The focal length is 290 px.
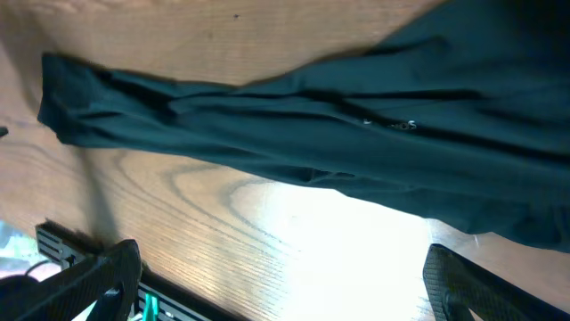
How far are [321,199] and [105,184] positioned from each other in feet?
1.205

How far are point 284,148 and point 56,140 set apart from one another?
466 millimetres

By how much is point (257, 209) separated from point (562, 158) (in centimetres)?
26.3

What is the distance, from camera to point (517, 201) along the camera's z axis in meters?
0.202

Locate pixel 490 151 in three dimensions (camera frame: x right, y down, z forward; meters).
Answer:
(0.146, -0.006, 0.201)

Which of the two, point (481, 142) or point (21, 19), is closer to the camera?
point (481, 142)

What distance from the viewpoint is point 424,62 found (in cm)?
22.0

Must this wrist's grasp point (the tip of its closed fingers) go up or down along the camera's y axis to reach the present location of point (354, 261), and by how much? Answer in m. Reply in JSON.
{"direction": "down", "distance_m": 0.068}

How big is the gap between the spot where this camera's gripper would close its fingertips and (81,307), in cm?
5.5

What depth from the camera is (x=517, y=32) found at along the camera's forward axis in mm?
195

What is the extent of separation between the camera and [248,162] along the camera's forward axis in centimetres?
30.6

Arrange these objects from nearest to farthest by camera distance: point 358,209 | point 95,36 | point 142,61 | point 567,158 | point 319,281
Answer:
point 567,158, point 358,209, point 319,281, point 142,61, point 95,36

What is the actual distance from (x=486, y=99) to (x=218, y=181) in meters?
0.277

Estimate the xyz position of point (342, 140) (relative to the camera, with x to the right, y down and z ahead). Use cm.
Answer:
(5.2, -1.6, 25.1)

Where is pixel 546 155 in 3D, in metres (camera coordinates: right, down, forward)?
(0.176, -0.002, 0.191)

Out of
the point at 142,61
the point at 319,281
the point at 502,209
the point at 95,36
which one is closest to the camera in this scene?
the point at 502,209

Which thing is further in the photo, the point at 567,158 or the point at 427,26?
the point at 427,26

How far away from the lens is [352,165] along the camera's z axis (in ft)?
0.806

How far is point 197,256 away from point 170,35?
0.287 meters

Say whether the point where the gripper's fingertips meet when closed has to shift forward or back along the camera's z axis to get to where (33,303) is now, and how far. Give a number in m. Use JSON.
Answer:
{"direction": "back", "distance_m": 0.035}

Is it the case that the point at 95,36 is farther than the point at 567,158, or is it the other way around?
the point at 95,36

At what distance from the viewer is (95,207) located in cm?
48.7

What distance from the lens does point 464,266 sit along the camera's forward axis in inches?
3.05

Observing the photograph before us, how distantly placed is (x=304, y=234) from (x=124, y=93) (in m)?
0.288

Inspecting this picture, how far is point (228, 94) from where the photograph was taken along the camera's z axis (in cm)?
31.3

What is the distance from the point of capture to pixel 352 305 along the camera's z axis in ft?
0.981

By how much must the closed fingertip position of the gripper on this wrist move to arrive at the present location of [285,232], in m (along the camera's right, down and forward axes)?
(0.004, 0.046, 0.226)
